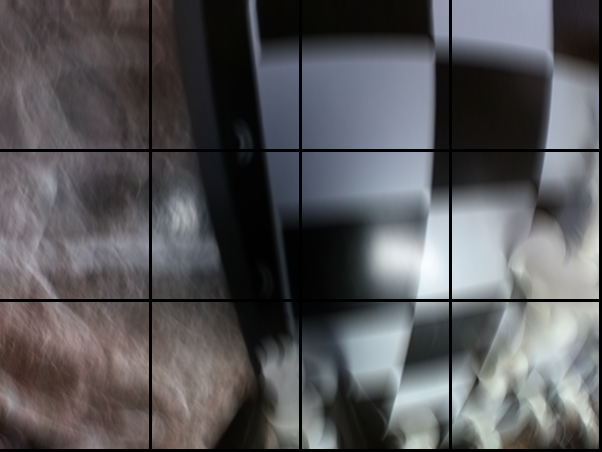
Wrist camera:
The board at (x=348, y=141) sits 0.058 m from the camera.
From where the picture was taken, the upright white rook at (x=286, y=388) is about 0.080 m away.
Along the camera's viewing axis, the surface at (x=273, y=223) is 0.066 m out.
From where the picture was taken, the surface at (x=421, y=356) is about 0.090 m away.
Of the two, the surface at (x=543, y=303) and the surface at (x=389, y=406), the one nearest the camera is the surface at (x=543, y=303).
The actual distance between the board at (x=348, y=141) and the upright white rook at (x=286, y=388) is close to 0.064 m.
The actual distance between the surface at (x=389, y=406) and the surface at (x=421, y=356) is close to 0.030 m.
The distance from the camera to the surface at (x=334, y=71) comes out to 0.052 m.
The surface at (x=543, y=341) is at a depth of 0.071 m.
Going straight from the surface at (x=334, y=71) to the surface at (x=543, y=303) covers 0.077 m.
